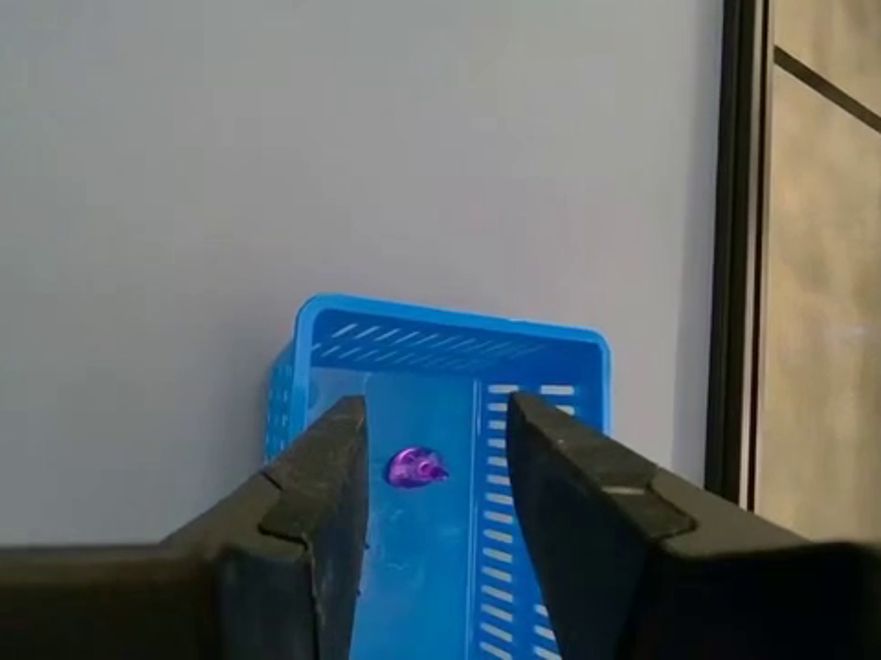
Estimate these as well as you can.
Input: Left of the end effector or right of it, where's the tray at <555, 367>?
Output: right
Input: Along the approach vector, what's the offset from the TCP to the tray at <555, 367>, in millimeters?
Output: 95
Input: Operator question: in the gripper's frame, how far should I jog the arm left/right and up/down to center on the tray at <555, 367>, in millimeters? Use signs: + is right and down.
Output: (52, 31)
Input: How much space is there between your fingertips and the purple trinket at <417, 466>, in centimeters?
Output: 11.2
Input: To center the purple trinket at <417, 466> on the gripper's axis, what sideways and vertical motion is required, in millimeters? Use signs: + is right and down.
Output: (4, 67)
